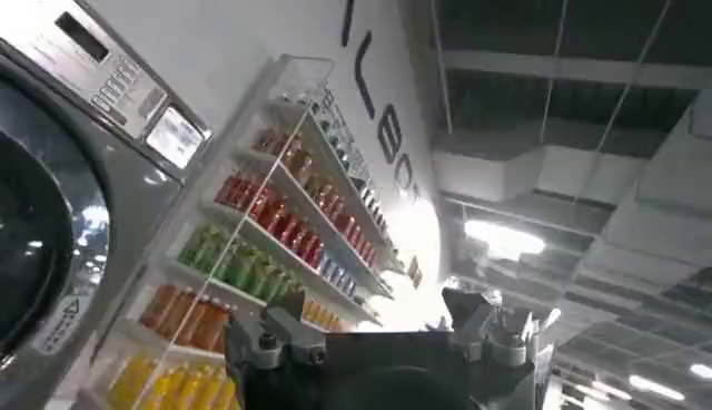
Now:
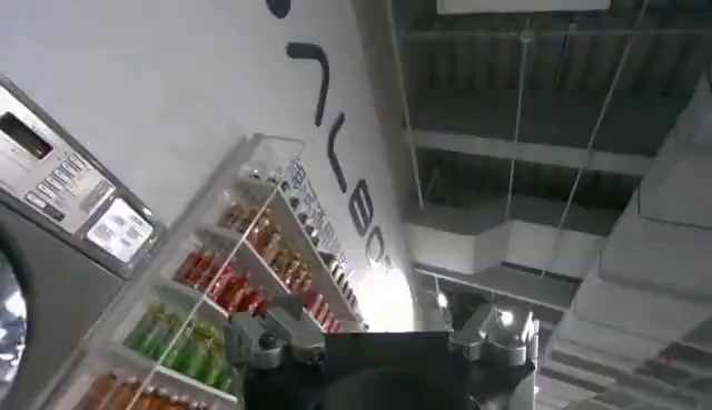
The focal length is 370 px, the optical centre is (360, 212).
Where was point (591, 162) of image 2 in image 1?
[640, 76]
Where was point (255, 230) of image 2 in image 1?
[288, 153]
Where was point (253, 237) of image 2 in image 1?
[286, 160]
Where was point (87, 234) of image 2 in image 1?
[147, 139]
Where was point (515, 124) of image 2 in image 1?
[557, 38]
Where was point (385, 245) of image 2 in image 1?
[413, 173]
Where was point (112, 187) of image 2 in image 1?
[165, 94]
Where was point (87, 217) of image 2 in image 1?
[145, 123]
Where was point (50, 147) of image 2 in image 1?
[106, 50]
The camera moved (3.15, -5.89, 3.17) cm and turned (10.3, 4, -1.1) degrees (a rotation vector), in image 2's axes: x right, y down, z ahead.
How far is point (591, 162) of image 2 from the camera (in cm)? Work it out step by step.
Match in image 1: (640, 76)
Lens distortion: small
Without the rotation = (640, 76) rotated by (-10.3, -4, 1.1) degrees = (592, 157)
Disparity in y = 157 - 162 = -5 px, too small to triangulate
Depth ≈ 372.2 cm
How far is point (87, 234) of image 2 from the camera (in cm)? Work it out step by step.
Match in image 1: (147, 139)
Lens distortion: small
Without the rotation = (147, 139) rotated by (-10.3, -4, 1.1) degrees = (117, 200)
Disparity in y = 200 - 234 = -34 px
Pixels from centre = 200 - 212 = -12 px
Depth = (focal length * move down - pixels from centre * move ahead) / disparity = (370 * (-5.89) - (-12) * 3.17) / (-34) = (-2179.3 - (-38.04)) / (-34) = -2141.26 / (-34) = 63.0 cm
